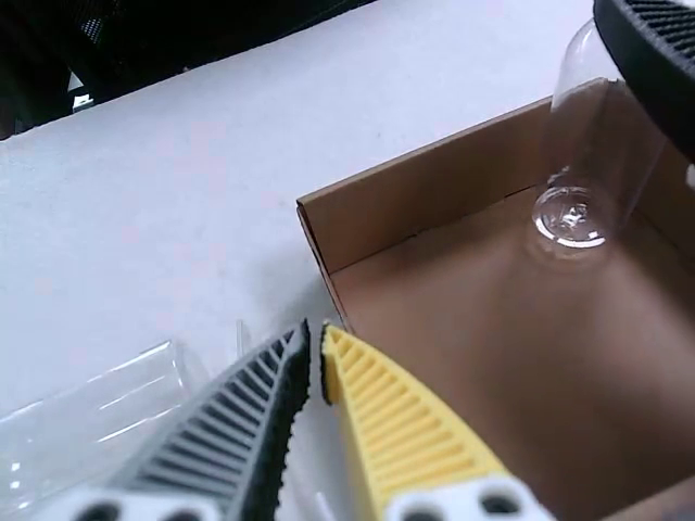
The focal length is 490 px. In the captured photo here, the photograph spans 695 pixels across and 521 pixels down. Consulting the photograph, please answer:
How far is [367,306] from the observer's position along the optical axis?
257mm

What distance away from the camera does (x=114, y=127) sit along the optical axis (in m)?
0.402

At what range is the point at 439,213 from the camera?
268mm

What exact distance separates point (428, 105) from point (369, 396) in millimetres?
283

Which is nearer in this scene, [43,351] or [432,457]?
[432,457]

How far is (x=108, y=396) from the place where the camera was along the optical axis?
0.255 metres

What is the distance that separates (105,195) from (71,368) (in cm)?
13.2

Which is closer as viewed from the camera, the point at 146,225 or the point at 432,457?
the point at 432,457

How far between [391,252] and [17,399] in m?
0.214

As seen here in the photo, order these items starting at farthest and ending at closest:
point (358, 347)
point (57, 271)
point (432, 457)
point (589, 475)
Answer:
point (57, 271)
point (589, 475)
point (358, 347)
point (432, 457)

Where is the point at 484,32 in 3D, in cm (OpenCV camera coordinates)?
(11.6, -17.5, 38.8)

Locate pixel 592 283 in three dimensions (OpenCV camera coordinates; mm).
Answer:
(127, 14, 245)

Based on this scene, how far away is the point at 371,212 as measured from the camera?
24.7cm

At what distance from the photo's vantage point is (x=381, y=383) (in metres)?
0.110

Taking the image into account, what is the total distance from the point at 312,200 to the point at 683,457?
19.1 cm

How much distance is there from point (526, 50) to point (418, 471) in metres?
0.361

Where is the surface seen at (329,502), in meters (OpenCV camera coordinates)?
(-0.003, 0.105, 0.211)

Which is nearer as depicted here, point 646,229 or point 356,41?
point 646,229

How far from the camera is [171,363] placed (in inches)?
10.25

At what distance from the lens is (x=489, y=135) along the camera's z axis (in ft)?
0.772

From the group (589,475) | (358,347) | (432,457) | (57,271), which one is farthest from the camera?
(57,271)

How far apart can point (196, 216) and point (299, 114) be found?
112mm

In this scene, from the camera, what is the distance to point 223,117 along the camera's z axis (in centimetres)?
38.3
